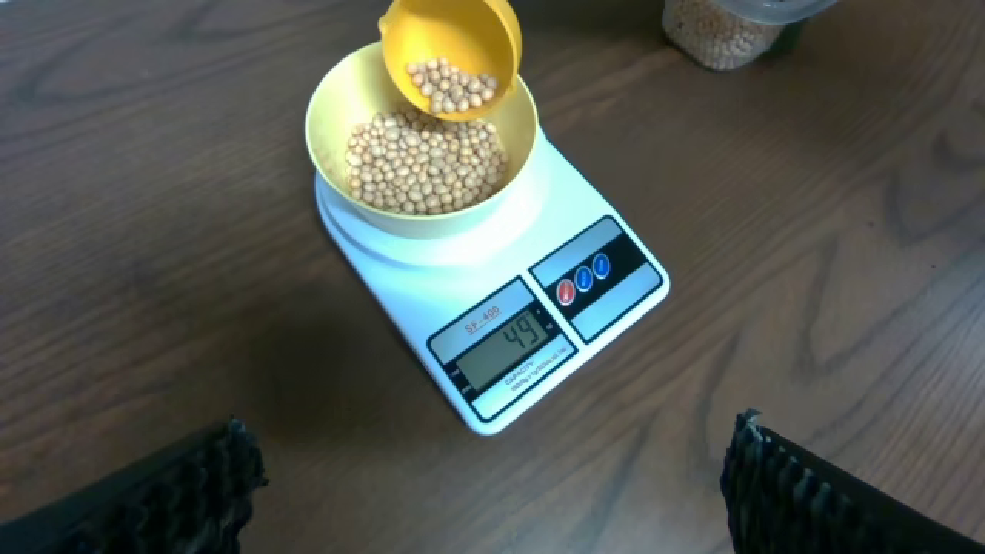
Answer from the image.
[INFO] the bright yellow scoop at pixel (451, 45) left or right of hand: left
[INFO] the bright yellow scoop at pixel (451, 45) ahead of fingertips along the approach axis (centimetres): 22
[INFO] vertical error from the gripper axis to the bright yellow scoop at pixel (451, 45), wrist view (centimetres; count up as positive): +7
